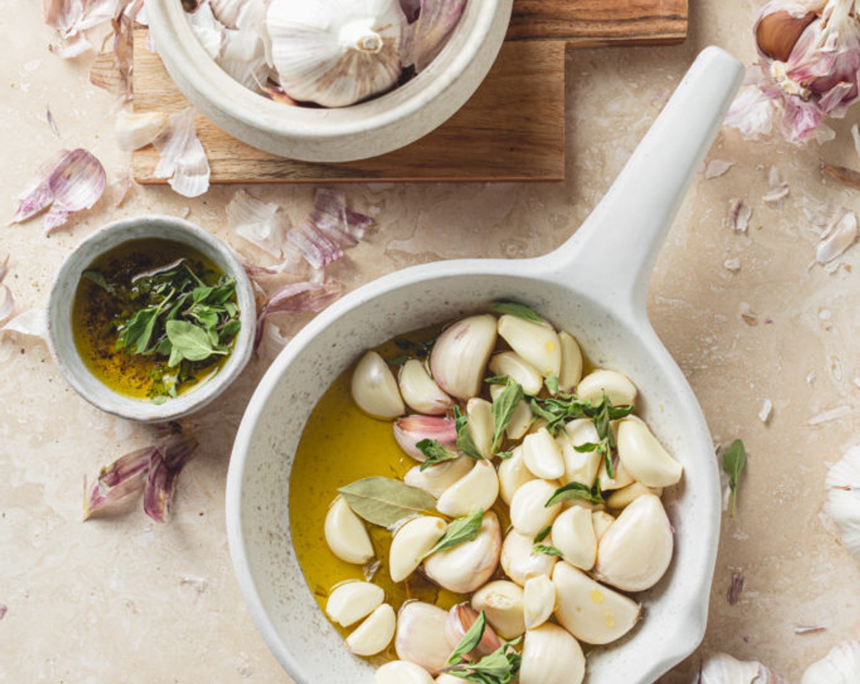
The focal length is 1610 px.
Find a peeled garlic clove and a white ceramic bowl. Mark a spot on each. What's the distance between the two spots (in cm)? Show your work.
Peeled garlic clove: pixel (636, 546), depth ~ 59.5 cm
White ceramic bowl: pixel (68, 297), depth ~ 63.5 cm
Gap across the image ~ 23.8 cm
Depth gap = 63.5 - 59.5 = 4.0 cm
Distance = sqrt(gap across the image**2 + depth gap**2) = sqrt(23.8**2 + 4.0**2) = 24.1 cm
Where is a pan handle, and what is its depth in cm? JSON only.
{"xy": [647, 191], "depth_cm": 58.3}
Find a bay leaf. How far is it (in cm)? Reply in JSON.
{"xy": [386, 500], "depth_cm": 61.8}
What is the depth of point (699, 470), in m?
0.592
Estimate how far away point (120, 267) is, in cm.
64.2
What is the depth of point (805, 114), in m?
0.641
